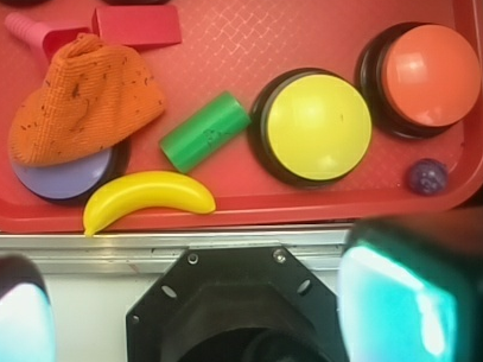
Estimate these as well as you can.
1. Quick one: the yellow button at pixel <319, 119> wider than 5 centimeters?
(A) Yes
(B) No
(A)
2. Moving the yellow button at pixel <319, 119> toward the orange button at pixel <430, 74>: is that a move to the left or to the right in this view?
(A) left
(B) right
(B)
